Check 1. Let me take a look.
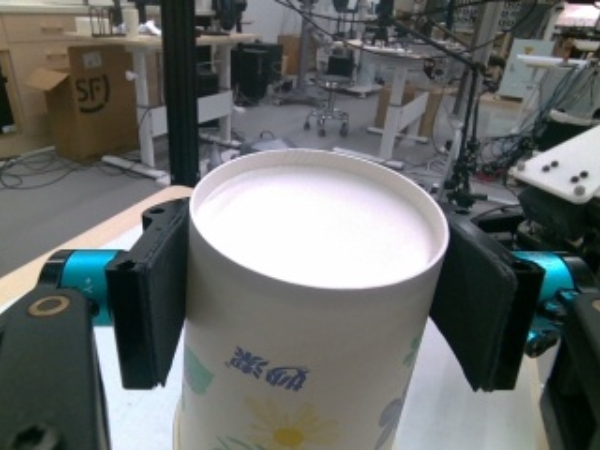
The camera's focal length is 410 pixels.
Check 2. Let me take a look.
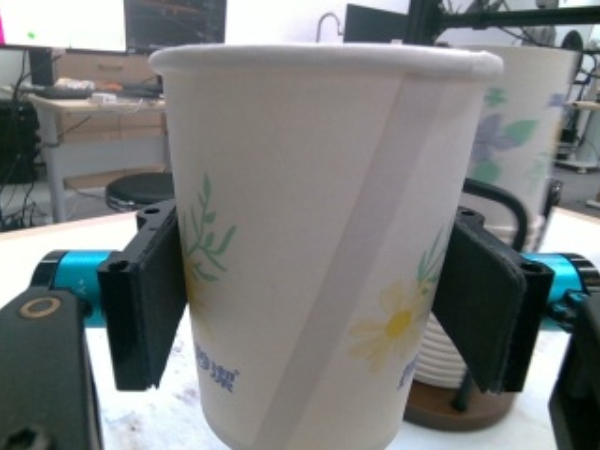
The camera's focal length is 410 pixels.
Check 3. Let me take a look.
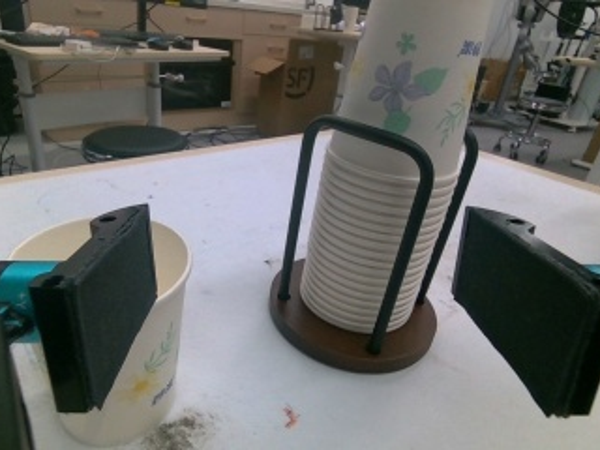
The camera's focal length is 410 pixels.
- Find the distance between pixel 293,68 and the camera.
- 8.1 ft
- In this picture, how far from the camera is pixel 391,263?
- 0.7 ft
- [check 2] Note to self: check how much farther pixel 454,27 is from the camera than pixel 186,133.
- 4.1 ft
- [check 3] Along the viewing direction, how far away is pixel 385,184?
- 0.7 ft
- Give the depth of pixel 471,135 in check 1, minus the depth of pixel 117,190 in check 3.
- 5.1 ft
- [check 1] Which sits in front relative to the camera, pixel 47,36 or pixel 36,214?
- pixel 36,214
